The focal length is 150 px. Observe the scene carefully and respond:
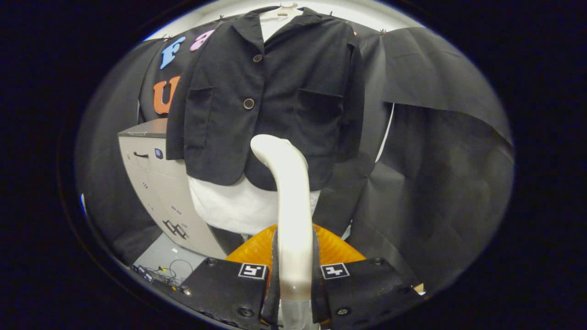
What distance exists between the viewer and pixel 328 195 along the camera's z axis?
0.88 m

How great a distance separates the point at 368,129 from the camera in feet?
2.51

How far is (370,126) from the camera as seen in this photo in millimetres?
755

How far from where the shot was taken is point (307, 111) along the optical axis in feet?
0.88

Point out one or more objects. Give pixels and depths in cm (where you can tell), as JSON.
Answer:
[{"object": "white shirt", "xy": [238, 206], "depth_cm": 31.9}, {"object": "garment steamer", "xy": [288, 202]}, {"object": "black jacket", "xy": [274, 96], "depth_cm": 25.0}, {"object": "grey cabinet", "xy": [156, 173]}]

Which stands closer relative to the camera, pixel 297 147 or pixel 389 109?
pixel 297 147

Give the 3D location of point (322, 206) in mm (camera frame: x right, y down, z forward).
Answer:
(159, 288, 907)

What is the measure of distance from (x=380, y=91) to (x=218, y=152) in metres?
0.88

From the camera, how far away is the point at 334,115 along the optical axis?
0.921 ft

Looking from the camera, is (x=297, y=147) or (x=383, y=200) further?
(x=383, y=200)

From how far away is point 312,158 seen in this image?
300mm

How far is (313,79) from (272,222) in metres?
0.37

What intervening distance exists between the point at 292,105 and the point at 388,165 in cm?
71.0

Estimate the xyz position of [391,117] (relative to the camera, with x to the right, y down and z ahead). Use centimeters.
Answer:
(55.4, -33.7, 69.5)

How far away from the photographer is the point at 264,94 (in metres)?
0.25

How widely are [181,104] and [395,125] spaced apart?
94.5cm

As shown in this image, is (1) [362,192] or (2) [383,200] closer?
(2) [383,200]

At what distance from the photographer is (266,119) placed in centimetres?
26.5
